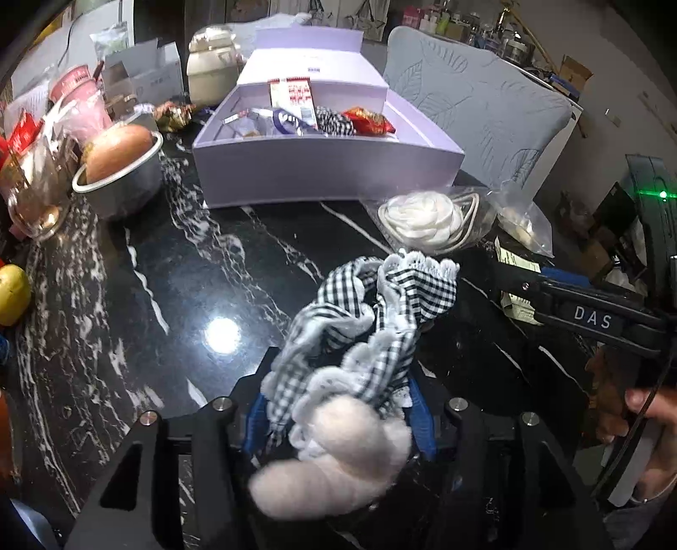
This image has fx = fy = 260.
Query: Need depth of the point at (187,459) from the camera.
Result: 0.099 meters
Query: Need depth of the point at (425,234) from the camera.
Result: 0.173 meters
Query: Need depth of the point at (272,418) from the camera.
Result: 0.079 meters
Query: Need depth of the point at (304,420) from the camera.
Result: 0.078 meters
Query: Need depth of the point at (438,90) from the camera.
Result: 0.421 meters
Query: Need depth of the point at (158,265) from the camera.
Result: 0.155 meters
